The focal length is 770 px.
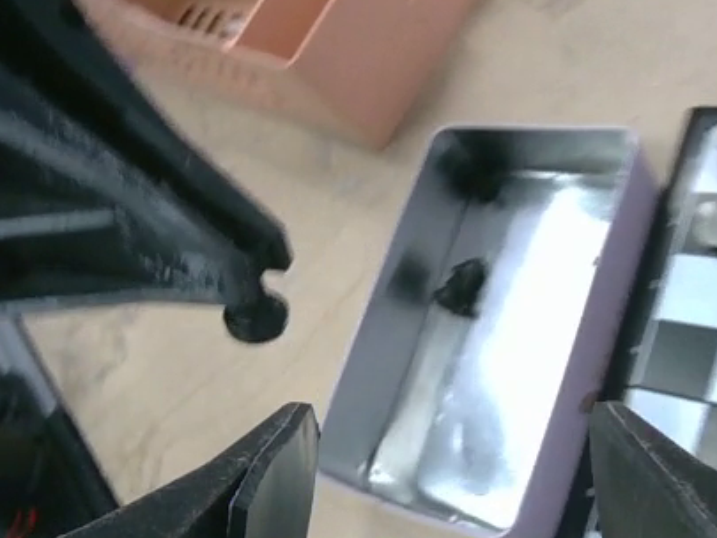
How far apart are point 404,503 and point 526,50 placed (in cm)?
27.3

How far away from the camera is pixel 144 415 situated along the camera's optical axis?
20.78 inches

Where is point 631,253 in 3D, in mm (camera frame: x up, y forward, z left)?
(7, 335, -123)

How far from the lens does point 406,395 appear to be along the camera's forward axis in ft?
1.318

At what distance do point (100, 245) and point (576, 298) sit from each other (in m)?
0.237

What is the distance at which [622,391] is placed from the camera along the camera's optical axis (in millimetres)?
318

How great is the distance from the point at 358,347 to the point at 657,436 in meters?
0.272

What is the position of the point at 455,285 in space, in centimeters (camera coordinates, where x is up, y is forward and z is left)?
(-0.9, 40.2, -5.2)

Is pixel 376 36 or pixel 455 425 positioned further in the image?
pixel 376 36

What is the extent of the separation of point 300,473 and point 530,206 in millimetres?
303

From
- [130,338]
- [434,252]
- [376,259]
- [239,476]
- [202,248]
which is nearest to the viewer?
[239,476]

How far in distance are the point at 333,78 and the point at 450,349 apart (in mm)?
171

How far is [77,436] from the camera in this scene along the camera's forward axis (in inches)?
22.03

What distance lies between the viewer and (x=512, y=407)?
0.362 m

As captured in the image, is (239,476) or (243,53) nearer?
(239,476)

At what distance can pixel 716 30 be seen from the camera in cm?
38.8

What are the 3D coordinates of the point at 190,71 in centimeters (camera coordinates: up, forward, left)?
(14.6, 60.9, 12.2)

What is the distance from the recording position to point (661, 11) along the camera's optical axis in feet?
1.360

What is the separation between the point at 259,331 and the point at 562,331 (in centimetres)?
20.0

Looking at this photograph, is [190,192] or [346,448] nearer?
[190,192]

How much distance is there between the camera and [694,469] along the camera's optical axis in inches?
3.81

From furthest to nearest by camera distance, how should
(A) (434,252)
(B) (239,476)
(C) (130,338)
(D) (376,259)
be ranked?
(C) (130,338) > (D) (376,259) > (A) (434,252) > (B) (239,476)

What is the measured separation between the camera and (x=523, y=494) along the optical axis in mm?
293
